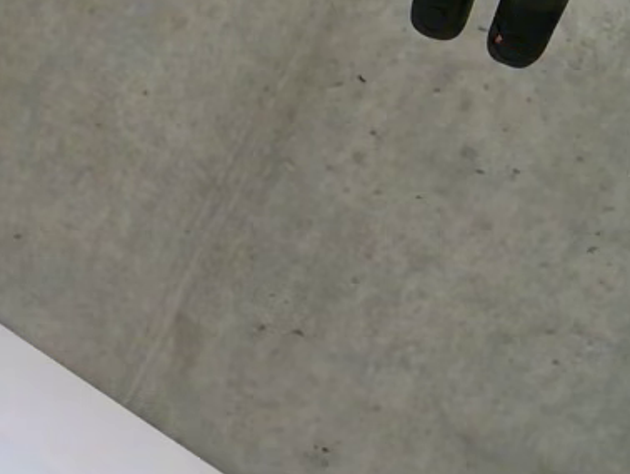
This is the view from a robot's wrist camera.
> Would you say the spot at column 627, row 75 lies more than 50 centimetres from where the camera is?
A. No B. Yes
B.
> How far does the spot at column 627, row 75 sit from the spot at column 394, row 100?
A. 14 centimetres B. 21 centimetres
B.
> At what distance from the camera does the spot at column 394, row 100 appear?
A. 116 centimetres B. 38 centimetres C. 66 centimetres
C.
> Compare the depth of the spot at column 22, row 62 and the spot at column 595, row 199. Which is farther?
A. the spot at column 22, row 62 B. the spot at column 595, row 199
A.
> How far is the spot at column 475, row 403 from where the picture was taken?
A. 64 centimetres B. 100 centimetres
A.
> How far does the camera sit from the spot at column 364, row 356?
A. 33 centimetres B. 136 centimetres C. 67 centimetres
C.
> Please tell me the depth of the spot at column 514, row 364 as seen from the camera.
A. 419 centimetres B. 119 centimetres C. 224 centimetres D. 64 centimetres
D.
